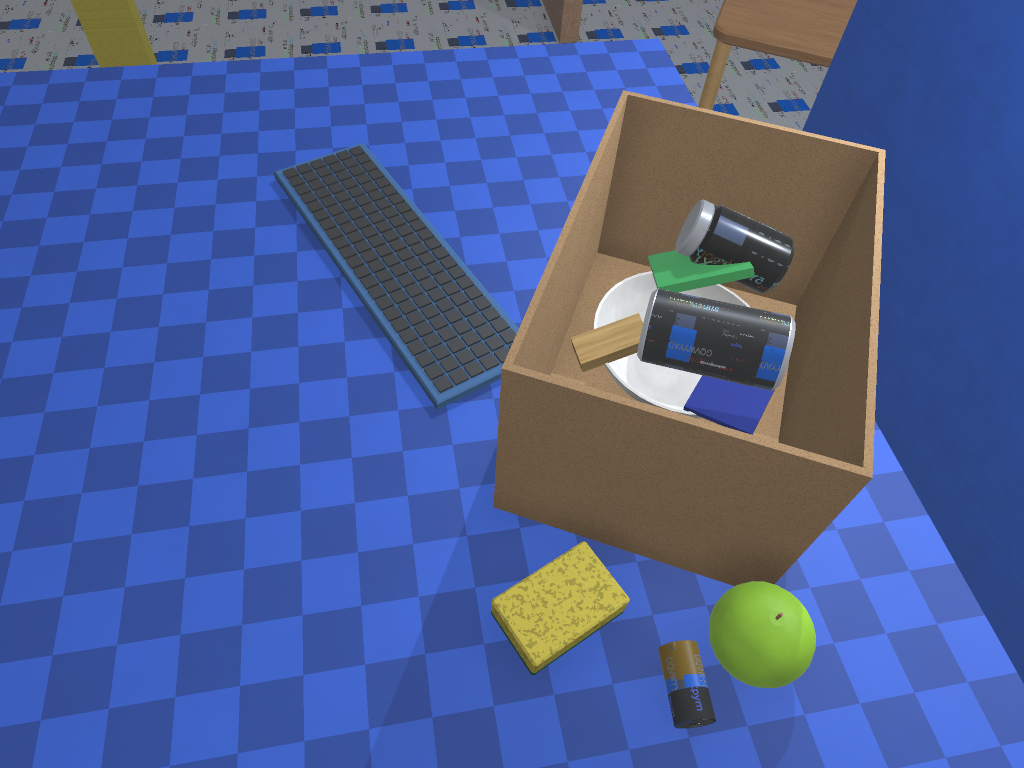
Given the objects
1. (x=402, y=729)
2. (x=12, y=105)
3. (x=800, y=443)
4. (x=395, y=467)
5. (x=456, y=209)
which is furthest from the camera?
(x=12, y=105)

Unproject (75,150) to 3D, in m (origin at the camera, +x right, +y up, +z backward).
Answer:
(-0.590, 0.316, -0.982)

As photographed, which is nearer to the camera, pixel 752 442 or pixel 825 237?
pixel 752 442

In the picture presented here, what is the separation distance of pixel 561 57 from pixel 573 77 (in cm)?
5.9

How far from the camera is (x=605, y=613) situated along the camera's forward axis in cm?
61.1

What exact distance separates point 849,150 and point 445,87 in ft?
2.081

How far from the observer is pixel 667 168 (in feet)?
2.571

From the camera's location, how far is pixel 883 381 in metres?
1.303

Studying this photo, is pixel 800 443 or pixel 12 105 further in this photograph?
pixel 12 105

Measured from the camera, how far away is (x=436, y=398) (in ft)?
2.468

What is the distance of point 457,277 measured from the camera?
2.797 ft

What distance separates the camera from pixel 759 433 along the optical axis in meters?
0.759

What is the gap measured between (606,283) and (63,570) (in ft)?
2.070

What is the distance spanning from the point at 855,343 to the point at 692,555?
0.742ft

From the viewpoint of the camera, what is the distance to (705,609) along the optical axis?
0.648 m

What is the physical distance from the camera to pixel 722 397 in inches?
26.91

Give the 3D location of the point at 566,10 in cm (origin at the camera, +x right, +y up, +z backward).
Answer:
(17.6, 120.9, -235.0)
